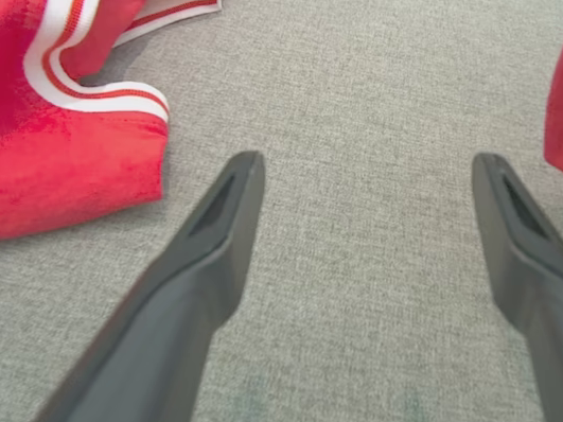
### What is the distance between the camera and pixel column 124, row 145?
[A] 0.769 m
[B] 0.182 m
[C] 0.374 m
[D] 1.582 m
[B]

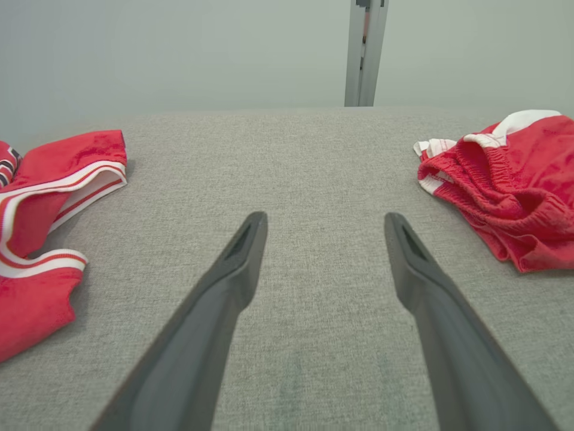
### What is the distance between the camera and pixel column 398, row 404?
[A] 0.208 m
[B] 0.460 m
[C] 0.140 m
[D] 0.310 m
[C]

